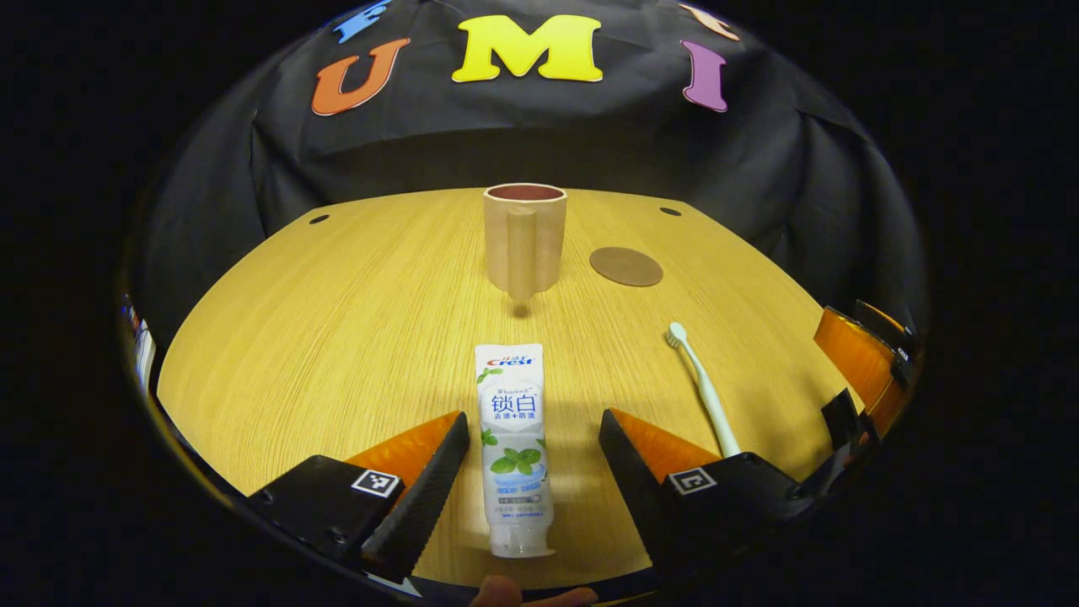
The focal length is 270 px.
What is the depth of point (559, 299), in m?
0.253
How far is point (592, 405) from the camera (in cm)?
16.6
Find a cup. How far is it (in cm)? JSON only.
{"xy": [523, 205], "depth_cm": 20.0}
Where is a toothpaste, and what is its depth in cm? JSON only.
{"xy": [507, 511], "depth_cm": 9.9}
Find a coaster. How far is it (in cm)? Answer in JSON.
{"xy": [627, 266], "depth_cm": 30.8}
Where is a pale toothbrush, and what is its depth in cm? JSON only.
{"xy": [676, 334], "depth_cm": 20.6}
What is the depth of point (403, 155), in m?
0.493
